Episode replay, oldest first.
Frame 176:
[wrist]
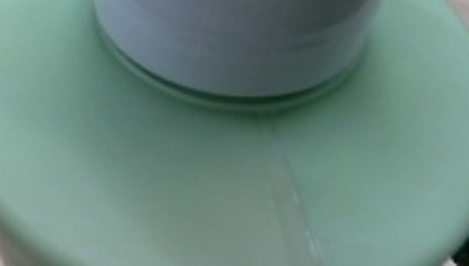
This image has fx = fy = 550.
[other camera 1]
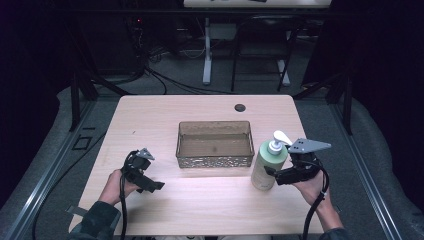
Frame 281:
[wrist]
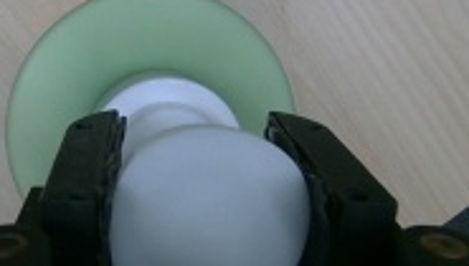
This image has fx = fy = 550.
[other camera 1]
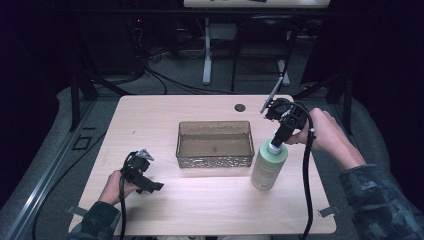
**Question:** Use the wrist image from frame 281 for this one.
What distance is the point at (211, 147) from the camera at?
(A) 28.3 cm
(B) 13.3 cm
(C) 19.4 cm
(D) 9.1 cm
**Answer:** D

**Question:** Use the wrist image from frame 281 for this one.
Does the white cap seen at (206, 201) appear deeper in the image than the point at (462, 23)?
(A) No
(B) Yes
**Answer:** A

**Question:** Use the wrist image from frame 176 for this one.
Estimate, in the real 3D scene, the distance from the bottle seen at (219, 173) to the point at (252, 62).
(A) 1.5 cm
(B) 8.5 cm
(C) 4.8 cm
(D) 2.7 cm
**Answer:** A

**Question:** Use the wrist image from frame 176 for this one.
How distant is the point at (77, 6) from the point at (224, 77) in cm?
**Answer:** 2.4 cm.

